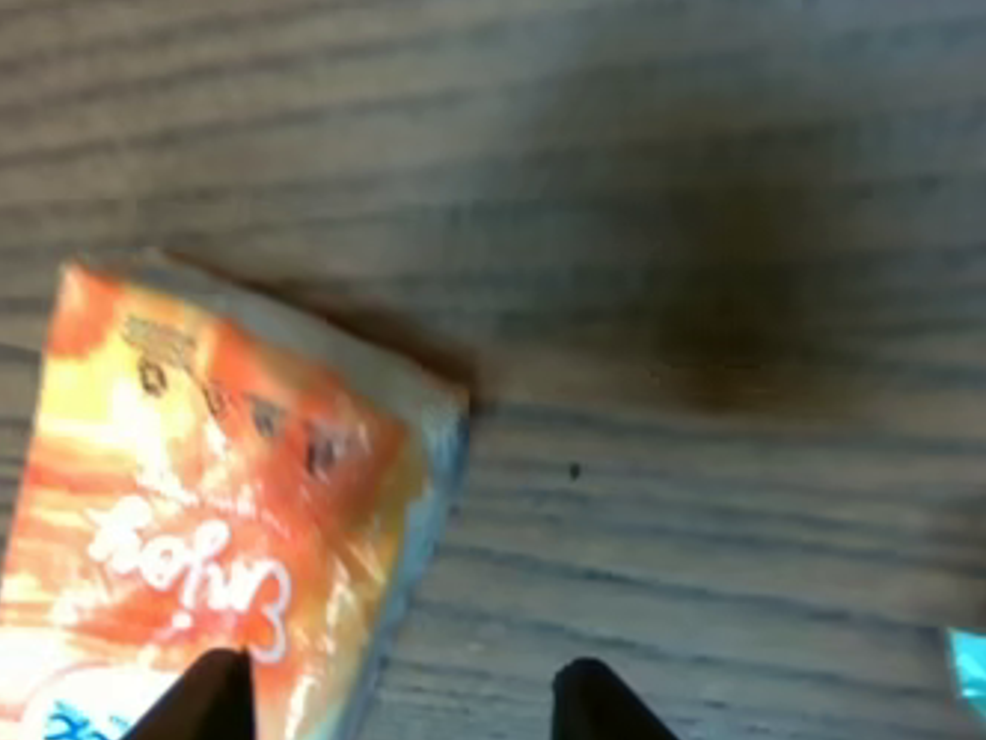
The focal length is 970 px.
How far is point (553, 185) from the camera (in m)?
0.126
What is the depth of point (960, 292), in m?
0.115
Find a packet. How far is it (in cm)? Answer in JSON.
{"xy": [215, 563], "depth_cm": 12.1}
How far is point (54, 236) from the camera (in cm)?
14.7
